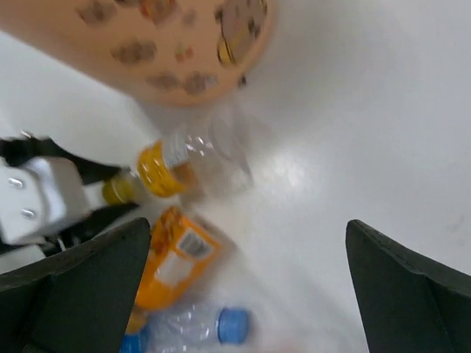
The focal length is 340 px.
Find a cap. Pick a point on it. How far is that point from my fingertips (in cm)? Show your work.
Where the fingertips would meet: at (245, 226), depth ≈ 14.9 cm
Cap: at (232, 329), depth ≈ 30.8 cm
Ahead = object depth - fingertip depth = 30.8 - 14.9 = 15.9 cm
Right of the fingertips ≈ -1.8 cm
Down from the fingertips ≈ 11.4 cm
Total distance = sqrt(ahead^2 + right^2 + down^2) = sqrt(15.9^2 + (-1.8)^2 + 11.4^2) = 19.6 cm
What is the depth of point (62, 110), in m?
0.427
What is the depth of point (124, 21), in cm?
20.2
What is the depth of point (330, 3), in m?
0.356
